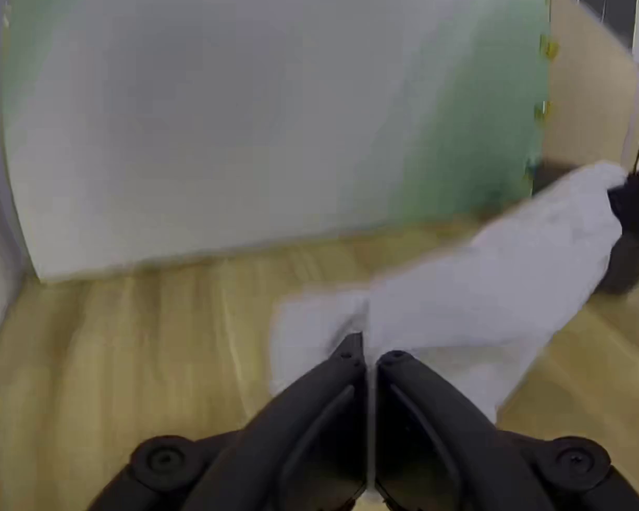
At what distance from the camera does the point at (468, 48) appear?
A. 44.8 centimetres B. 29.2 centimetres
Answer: A
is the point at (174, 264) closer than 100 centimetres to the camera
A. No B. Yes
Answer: B
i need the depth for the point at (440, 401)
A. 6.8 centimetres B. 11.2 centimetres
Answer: A
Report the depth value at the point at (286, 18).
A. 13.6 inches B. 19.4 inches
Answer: A
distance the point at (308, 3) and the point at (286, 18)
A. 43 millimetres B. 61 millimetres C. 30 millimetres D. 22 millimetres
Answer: A
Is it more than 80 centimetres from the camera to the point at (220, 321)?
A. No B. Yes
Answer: A
